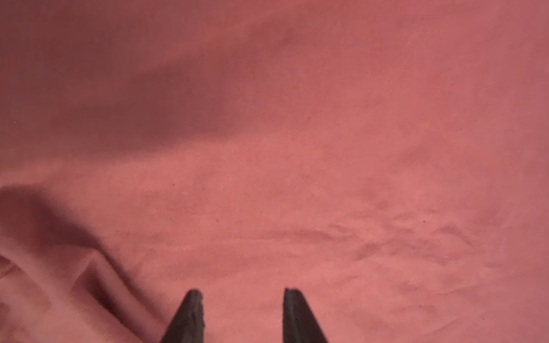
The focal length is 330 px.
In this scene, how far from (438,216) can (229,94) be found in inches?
5.28

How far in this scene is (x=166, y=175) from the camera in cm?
14.0

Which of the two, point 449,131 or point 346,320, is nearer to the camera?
point 449,131

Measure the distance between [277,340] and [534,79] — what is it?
0.616 ft

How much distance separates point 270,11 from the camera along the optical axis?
0.127 m

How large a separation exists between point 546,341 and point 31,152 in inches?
13.43

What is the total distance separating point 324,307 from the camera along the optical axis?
19.1 cm

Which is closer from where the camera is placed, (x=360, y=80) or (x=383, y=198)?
(x=360, y=80)

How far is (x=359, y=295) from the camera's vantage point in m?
0.196

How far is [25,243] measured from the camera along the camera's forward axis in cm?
12.8

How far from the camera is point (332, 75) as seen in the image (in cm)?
14.5

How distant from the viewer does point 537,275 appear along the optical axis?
23.8 centimetres

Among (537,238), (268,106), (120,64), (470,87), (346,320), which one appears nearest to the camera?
(120,64)

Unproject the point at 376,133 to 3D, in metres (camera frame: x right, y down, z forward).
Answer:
(0.048, -0.018, 0.163)

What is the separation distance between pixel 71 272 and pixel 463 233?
20.2 centimetres

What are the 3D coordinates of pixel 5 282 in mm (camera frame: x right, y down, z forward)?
(-112, 43, 136)

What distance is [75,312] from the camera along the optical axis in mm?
143

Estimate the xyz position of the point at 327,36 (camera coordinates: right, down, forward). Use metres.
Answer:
(0.022, -0.055, 0.138)

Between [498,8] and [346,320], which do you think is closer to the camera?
[498,8]

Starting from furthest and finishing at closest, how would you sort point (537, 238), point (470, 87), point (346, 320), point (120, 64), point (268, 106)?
point (537, 238)
point (346, 320)
point (470, 87)
point (268, 106)
point (120, 64)

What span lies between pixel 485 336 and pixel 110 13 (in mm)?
282

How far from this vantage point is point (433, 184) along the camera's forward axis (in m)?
0.184

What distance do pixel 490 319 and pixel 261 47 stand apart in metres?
0.224
